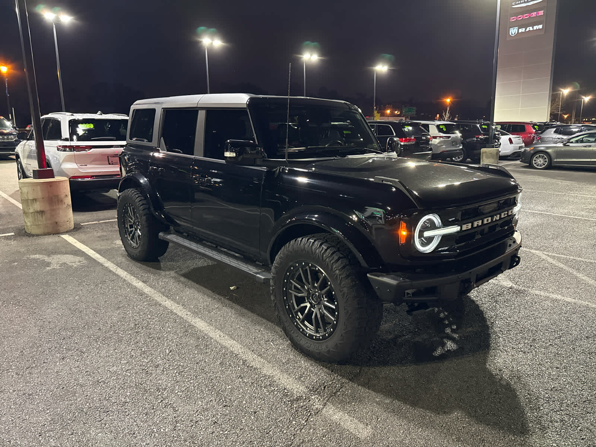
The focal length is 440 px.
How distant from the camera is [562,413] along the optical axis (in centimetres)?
271

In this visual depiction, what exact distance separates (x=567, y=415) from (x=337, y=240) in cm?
180

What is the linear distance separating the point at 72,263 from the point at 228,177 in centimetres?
301

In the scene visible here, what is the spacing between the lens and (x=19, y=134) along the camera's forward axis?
1108 centimetres

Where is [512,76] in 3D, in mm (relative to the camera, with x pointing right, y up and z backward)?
(26665, 18264, -54688)

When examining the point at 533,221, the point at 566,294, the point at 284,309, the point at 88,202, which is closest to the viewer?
the point at 284,309

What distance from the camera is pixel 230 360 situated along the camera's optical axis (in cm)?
337

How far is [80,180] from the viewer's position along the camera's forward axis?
8.85 m

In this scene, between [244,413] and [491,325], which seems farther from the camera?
[491,325]

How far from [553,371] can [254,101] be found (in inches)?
128

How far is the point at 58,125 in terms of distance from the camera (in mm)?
9070

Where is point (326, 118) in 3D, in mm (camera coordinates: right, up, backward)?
(282, 1053, -4406)

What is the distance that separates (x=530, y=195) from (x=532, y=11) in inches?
2096

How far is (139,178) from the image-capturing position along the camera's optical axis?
534 cm

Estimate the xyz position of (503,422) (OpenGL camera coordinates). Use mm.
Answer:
(1237, -1199, -2639)

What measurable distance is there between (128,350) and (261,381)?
1173 mm

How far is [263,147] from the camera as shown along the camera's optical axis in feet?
12.5

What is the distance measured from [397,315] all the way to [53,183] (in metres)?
5.94

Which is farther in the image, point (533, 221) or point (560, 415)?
point (533, 221)

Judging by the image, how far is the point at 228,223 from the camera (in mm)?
4148

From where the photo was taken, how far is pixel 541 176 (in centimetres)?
1456

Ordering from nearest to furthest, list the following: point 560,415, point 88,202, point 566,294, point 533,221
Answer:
point 560,415 < point 566,294 < point 533,221 < point 88,202

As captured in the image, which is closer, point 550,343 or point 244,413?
point 244,413
